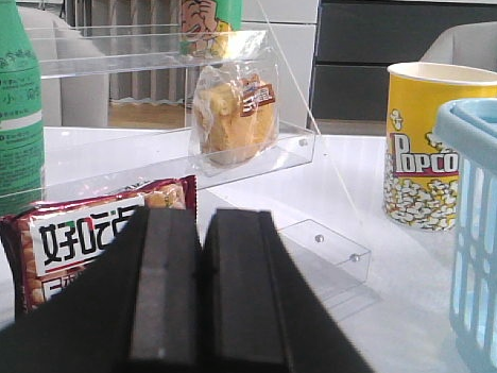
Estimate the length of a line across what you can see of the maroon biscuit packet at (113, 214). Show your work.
Actual span ≈ 14.3 cm
Opposite edges: (10, 266), (192, 175)
Span in the image = √((192 - 10)² + (266 - 175)²) = 203 px
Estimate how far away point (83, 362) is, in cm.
6.5
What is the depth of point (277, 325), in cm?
7.7
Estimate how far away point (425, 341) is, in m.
0.416
